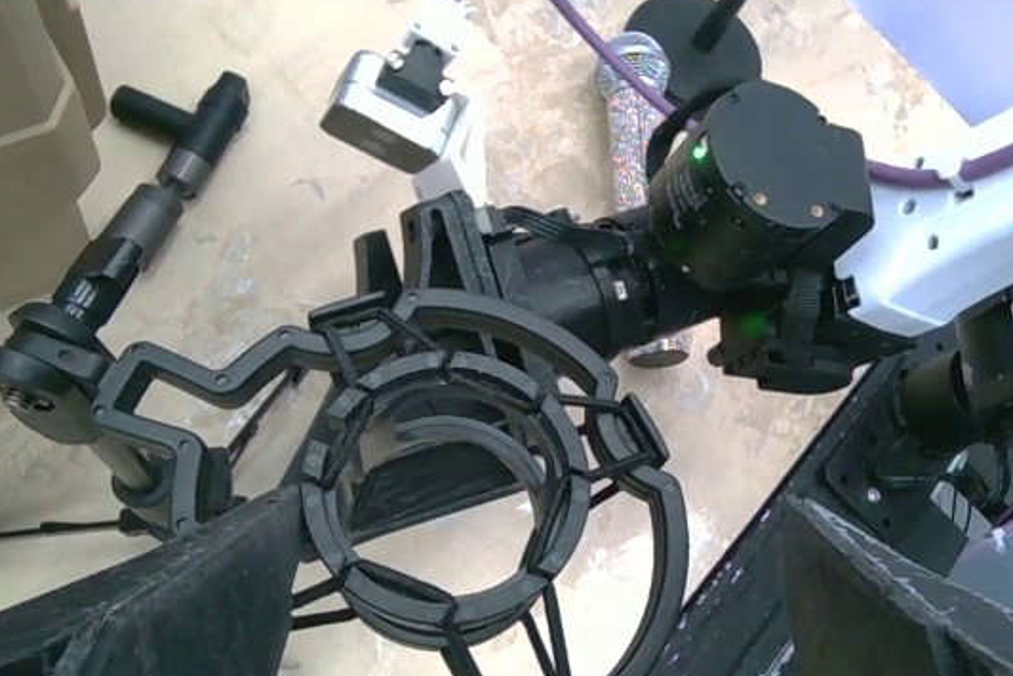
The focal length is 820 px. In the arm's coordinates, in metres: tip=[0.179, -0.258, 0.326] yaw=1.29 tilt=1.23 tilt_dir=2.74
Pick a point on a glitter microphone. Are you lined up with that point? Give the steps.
Glitter microphone: at (625, 130)
Where the gripper would land if lowered straight down: (382, 628)
Error right in the image ≈ 0.126 m
Error up in the image ≈ 0.314 m
Image right, in the arm's axes = (cos(yaw), sin(yaw)) = (cos(1.29), sin(1.29)) = (0.277, 0.961)
Image up, in the arm's axes = (-sin(yaw), cos(yaw)) = (-0.961, 0.277)
Move = error right × image right + error up × image up = 0.126 × (0.277, 0.961) + 0.314 × (-0.961, 0.277) = (-0.267, 0.208) m
Target = tip + move = (0.179, -0.258) + (-0.267, 0.208) = (-0.088, -0.050) m
Distance to move = √((-0.267)² + 0.208²) = 0.338 m
Lined up (within 0.02 m)? 0.338 ≥ 0.02, so no
